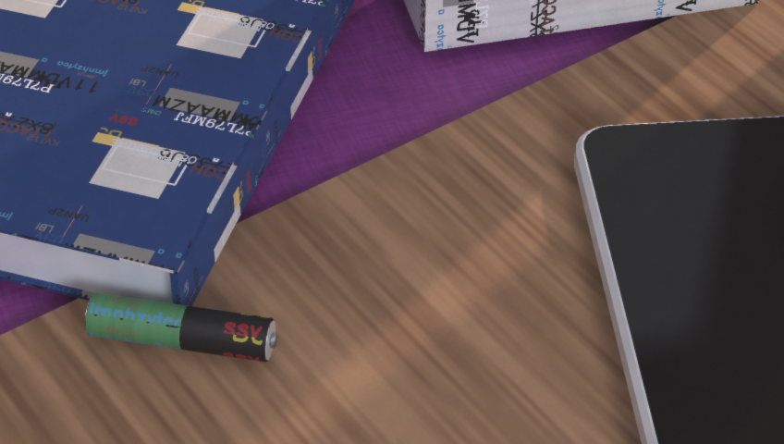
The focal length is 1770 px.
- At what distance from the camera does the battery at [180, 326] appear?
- 0.414 metres
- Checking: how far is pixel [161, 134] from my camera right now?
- 0.449 metres
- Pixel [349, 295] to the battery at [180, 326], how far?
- 0.045 metres
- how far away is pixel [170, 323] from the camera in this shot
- 0.415 metres
